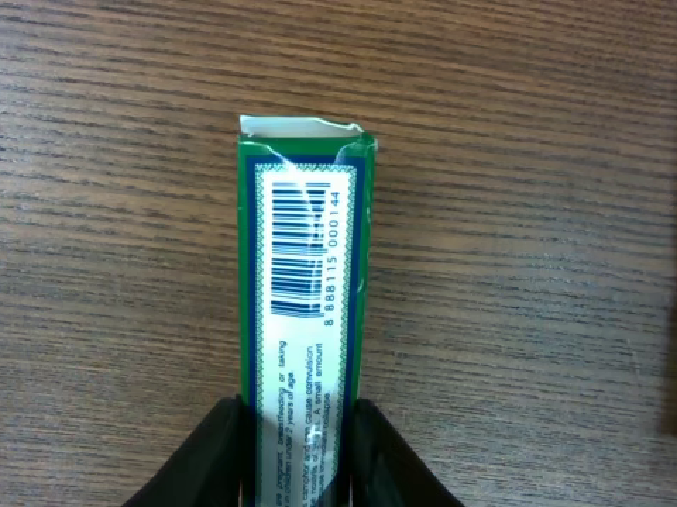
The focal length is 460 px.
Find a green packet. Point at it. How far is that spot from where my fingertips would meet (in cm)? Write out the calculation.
Where the fingertips would meet: at (295, 420), depth ≈ 9.5 cm
Green packet: at (305, 155), depth ≈ 7.6 cm
Forward = object depth - fingertip depth = 7.6 - 9.5 = -1.9 cm
Right of the fingertips ≈ 0.2 cm
Down from the fingertips ≈ -5.1 cm
Distance = sqrt(forward^2 + right^2 + down^2) = sqrt((-1.9)^2 + 0.2^2 + (-5.1)^2) = 5.4 cm
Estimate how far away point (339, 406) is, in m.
0.09
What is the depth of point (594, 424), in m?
0.13
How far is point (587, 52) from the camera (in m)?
0.11
